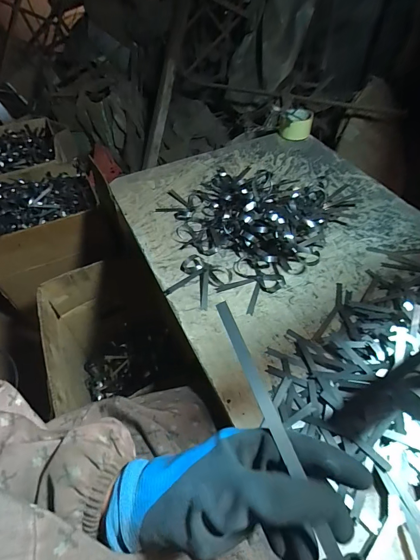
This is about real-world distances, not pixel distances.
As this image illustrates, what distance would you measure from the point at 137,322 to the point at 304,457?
87.9 centimetres

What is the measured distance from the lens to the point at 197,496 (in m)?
0.202

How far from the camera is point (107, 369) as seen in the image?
97.6 centimetres

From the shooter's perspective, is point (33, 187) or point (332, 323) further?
point (33, 187)

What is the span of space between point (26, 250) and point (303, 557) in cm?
95.8

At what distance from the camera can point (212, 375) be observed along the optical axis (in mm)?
455

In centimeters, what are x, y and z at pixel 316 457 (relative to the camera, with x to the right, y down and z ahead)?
(7.3, 12.2, 22.4)

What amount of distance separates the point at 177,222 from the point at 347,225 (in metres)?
0.336

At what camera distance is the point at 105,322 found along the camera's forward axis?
3.357ft

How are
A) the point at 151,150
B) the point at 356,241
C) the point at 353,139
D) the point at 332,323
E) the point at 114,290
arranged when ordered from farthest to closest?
1. the point at 151,150
2. the point at 353,139
3. the point at 114,290
4. the point at 356,241
5. the point at 332,323

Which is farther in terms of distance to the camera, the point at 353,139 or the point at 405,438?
the point at 353,139

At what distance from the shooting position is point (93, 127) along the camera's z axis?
1617 mm

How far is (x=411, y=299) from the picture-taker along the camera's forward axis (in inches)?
20.02

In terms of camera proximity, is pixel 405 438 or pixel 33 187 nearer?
pixel 405 438

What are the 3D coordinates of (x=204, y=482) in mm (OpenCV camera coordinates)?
(-4, 129, 208)

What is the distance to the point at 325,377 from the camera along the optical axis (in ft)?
1.448

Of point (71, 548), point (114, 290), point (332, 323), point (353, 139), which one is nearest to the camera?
point (71, 548)

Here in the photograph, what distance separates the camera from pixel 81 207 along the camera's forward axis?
1027 millimetres

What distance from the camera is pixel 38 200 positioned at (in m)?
0.966

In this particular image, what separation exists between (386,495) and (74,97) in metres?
1.863

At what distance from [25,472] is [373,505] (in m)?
0.358

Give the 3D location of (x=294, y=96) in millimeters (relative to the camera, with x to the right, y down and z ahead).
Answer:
(385, -835, 1487)

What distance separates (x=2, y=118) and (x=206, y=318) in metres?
1.587
